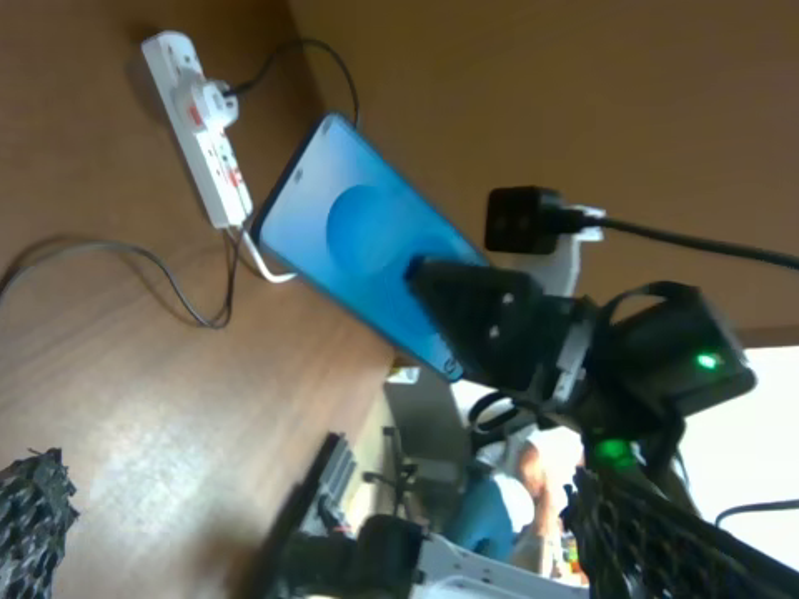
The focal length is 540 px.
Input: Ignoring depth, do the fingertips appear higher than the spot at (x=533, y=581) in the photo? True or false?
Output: true
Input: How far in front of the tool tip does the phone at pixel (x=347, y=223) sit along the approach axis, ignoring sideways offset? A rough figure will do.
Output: 18cm
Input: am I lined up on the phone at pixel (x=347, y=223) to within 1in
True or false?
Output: true
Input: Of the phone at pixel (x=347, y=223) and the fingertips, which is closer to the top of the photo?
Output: the phone at pixel (x=347, y=223)
